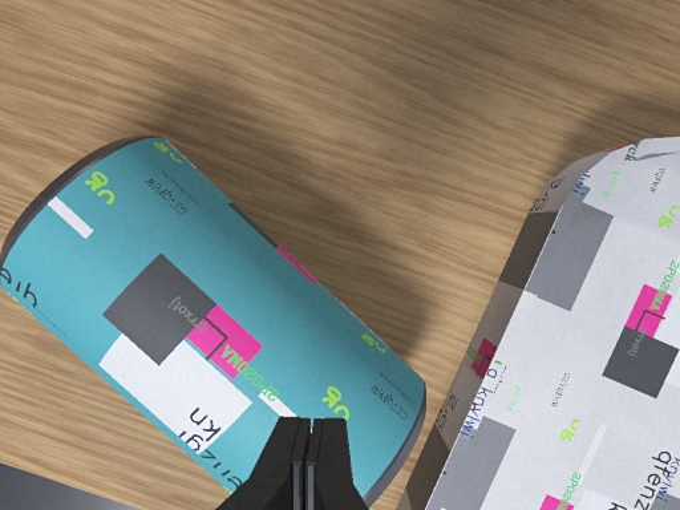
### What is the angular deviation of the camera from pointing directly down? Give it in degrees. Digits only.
3

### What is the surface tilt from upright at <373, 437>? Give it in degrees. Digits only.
61

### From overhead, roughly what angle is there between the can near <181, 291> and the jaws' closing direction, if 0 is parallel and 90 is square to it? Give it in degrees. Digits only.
42

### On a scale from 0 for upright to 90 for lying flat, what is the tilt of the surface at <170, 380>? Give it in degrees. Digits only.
73

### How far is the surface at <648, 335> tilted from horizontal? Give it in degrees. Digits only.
0

